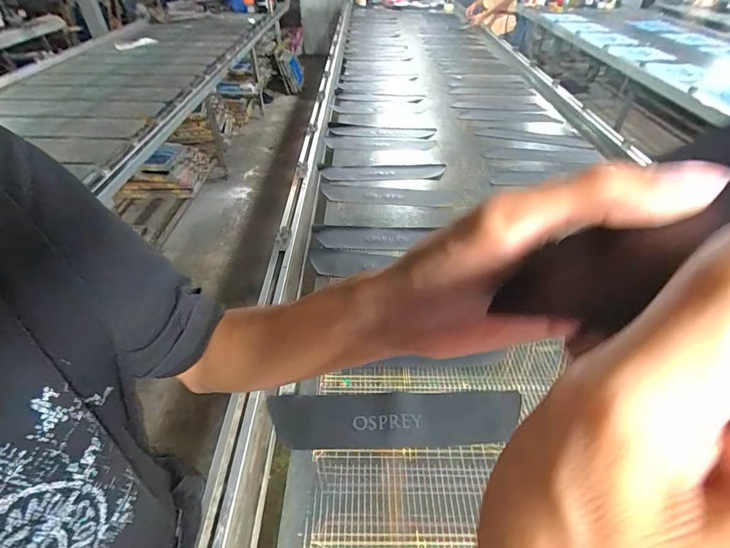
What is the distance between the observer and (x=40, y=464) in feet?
0.765

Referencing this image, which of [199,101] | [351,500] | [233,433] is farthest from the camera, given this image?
[199,101]

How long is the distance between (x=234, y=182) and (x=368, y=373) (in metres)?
2.289

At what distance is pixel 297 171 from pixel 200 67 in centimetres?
154.1

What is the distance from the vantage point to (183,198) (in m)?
2.221

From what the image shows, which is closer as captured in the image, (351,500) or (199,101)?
(351,500)

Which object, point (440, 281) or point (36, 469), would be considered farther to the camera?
point (36, 469)

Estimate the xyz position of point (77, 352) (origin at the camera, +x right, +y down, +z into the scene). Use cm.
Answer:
(-20.6, 5.6, 26.6)

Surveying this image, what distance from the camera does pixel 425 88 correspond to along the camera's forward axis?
86.38 inches

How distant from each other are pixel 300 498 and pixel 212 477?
0.489 feet

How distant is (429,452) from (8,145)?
66.3cm

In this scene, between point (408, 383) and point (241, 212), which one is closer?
point (408, 383)

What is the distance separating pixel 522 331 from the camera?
163 millimetres

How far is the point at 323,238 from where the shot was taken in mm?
1092

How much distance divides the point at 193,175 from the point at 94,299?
7.825ft

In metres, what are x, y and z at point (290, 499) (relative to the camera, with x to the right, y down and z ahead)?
(-0.119, 0.359, 0.595)

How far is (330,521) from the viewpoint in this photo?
57.6cm

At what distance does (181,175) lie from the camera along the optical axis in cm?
216.2

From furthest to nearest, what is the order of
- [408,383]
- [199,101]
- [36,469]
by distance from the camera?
[199,101] → [408,383] → [36,469]

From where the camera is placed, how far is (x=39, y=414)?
0.757 feet

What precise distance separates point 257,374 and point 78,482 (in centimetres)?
13.6

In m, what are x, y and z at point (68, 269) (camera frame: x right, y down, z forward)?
(-0.193, -0.003, 0.242)

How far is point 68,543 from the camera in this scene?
0.859ft
